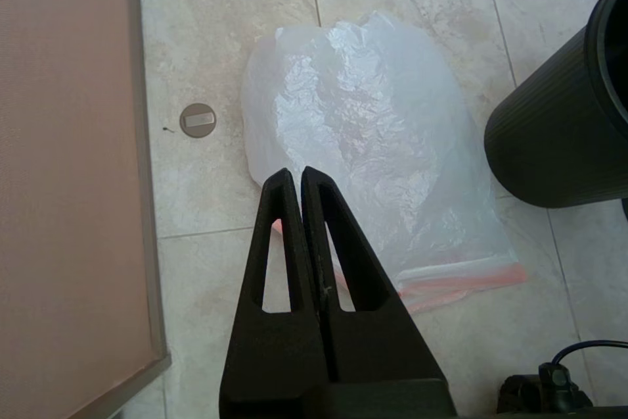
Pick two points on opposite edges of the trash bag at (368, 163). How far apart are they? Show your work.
True size ≈ 41.8 cm
Opposite edges: (325, 28), (415, 311)
Size in pixels = sqrt((415 - 325)^2 + (311 - 28)^2) = 297 px
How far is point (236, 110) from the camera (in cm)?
70.9
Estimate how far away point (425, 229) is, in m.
0.574
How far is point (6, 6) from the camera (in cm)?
36.9
